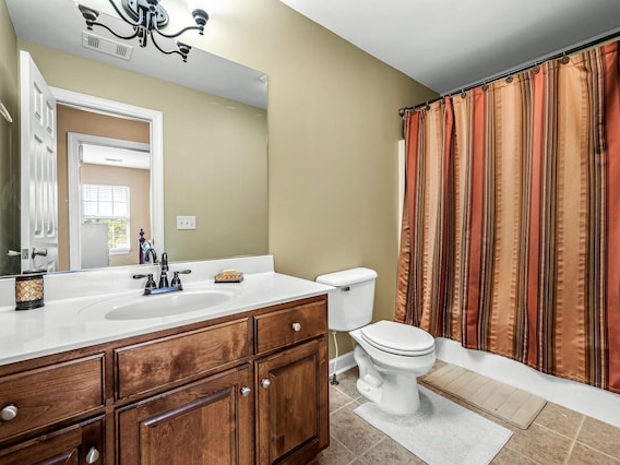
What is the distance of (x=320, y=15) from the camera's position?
1.89 meters

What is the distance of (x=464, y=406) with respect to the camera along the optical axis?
1.77 metres

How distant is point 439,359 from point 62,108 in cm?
273

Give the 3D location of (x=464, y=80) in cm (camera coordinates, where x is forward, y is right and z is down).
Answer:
(267, 137, -135)

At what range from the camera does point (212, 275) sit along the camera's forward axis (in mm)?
1517

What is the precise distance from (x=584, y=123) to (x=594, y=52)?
37 centimetres

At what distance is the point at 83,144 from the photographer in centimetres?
122

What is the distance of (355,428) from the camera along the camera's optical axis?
1.60 metres

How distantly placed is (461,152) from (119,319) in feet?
7.40

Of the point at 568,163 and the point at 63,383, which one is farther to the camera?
the point at 568,163

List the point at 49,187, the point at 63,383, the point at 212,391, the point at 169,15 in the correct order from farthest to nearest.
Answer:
the point at 169,15 → the point at 49,187 → the point at 212,391 → the point at 63,383

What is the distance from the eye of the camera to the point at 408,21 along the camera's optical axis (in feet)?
6.30

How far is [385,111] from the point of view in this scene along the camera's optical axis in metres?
2.43

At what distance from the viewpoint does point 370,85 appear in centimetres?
231

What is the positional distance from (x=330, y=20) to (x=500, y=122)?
1.29 metres

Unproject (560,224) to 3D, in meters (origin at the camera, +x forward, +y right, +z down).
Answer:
(1.75, 1.45, -0.05)

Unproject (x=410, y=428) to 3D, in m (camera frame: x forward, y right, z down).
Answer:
(1.59, 0.53, 1.03)

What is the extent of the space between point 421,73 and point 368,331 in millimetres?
2183

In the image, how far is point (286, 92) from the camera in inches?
71.7

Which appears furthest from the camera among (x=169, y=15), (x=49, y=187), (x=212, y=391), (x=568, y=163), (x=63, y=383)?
(x=568, y=163)

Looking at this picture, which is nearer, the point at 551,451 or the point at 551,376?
the point at 551,451

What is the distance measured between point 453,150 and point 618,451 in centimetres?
186

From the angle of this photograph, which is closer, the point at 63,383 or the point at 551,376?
the point at 63,383
